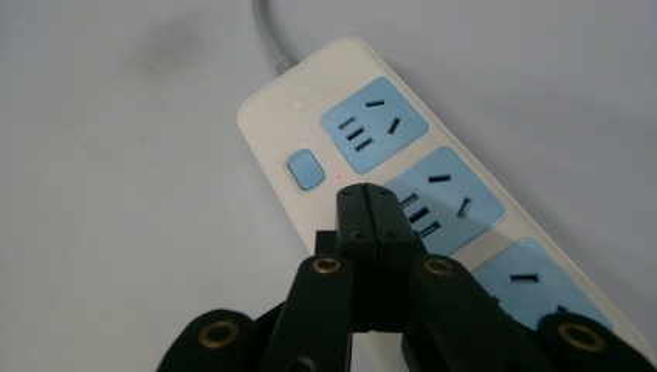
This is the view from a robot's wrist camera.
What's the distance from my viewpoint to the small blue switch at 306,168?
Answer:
0.138 m
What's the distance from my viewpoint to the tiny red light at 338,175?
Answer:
0.133 m
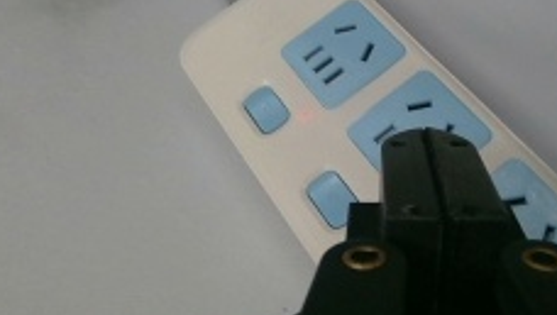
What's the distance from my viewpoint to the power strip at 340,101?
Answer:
0.175 m
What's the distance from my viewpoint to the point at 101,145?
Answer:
0.240 m
